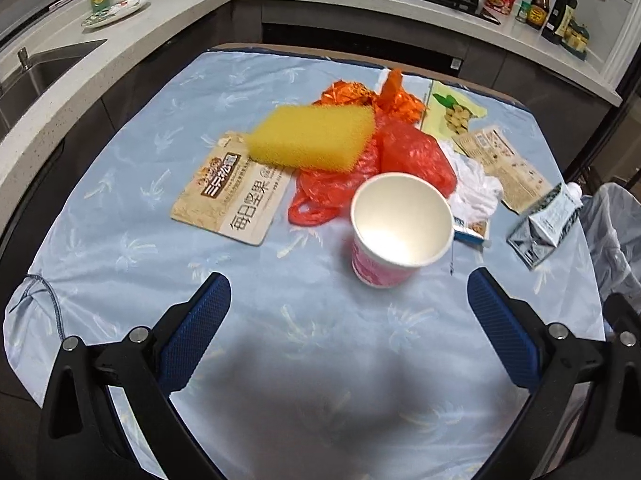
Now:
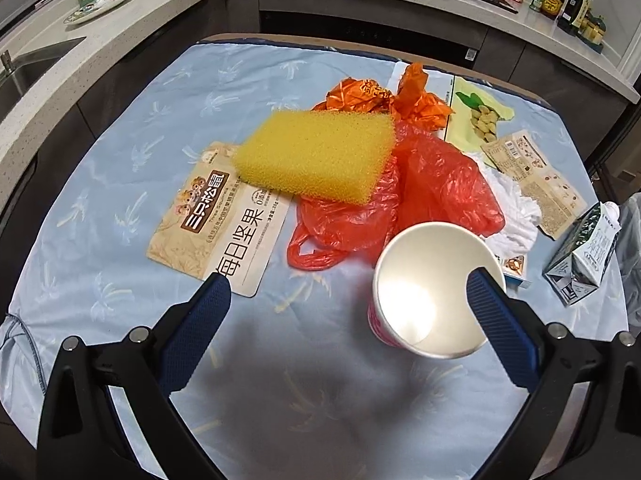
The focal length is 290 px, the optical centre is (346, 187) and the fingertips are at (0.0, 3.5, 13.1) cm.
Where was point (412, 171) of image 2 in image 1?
[386, 147]
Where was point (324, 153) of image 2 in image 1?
[318, 135]
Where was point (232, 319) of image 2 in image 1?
[241, 265]
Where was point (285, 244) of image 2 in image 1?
[286, 206]
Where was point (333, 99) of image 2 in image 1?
[327, 97]
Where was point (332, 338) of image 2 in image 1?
[322, 278]
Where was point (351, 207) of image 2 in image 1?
[339, 175]
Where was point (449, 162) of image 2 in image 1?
[413, 137]
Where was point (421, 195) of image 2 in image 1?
[393, 166]
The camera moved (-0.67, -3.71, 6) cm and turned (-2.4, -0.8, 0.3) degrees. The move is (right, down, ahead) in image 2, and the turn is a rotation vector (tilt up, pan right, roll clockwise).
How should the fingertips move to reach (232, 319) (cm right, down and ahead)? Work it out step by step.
In image 1: (241, 265)
Lens distortion: too large to triangulate
Estimated depth ≈ 18.0 cm
Right of the camera ≈ -8.1 cm
Down from the camera ≈ 9.5 cm
Offset = (right, down, depth) - fingertips = (-8.1, 9.5, 18.0) - (0.0, 3.5, 13.1) = (-8.1, 6.0, 4.9) cm
Between the fingers? no
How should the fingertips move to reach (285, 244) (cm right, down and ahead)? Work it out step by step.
In image 1: (286, 206)
Lens distortion: small
Corrected for the turn = (286, 206) rotated by (2.4, 0.8, -0.3) degrees = (290, 194)
Parallax in y = 194 - 244 = -50 px
Pixels from centre = 194 - 187 = 7 px
Depth = (focal length · move down - pixels from centre · move ahead) / parallax = (290 · (-3.71) - 7 · 6) / (-50) = (-1075.9 - 42) / (-50) = -1117.9 / (-50) = 22.4 cm
Right of the camera ≈ -4.9 cm
Down from the camera ≈ 4.6 cm
Offset = (right, down, depth) - fingertips = (-4.9, 4.6, 22.4) - (0.0, 3.5, 13.1) = (-4.9, 1.1, 9.3) cm
Between the fingers? no
